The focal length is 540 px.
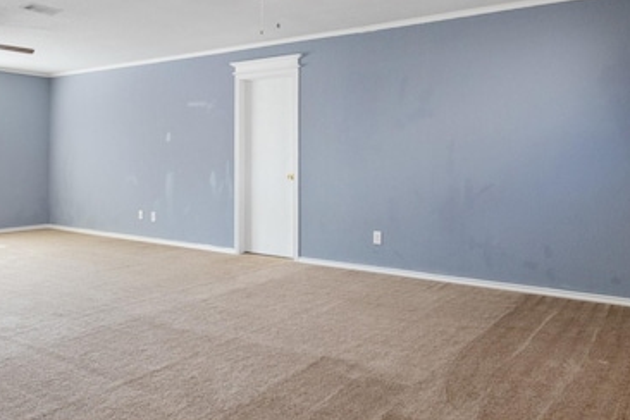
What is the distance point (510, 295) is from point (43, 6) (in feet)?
15.9

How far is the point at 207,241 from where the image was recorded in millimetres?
7091

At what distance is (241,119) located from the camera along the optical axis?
6.65 metres

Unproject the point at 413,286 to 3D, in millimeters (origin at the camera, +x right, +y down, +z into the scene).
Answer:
(912, 703, 5225)

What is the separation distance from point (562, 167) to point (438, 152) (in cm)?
110

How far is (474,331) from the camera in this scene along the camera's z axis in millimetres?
3946

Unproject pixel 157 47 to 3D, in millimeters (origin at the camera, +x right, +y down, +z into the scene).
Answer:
(-1965, -2026, 6513)

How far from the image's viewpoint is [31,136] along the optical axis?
846cm

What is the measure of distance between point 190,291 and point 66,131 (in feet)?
16.5

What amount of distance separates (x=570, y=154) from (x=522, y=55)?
0.96m

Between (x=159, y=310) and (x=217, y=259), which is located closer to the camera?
(x=159, y=310)

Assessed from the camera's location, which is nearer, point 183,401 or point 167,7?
point 183,401

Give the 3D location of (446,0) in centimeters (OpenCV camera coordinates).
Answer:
(114, -183, 470)

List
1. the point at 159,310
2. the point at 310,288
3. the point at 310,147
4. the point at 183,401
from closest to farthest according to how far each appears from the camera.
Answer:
1. the point at 183,401
2. the point at 159,310
3. the point at 310,288
4. the point at 310,147

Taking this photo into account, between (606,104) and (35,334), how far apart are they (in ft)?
15.4

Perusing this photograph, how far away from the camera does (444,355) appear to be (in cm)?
347

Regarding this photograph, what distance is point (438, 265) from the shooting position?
546cm

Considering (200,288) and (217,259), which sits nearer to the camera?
(200,288)

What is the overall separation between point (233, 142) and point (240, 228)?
1.08 m

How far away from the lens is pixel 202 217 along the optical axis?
7.12 meters

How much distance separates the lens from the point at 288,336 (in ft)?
12.3

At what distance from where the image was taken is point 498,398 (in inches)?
114

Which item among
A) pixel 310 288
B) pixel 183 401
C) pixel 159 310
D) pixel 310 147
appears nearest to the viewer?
pixel 183 401
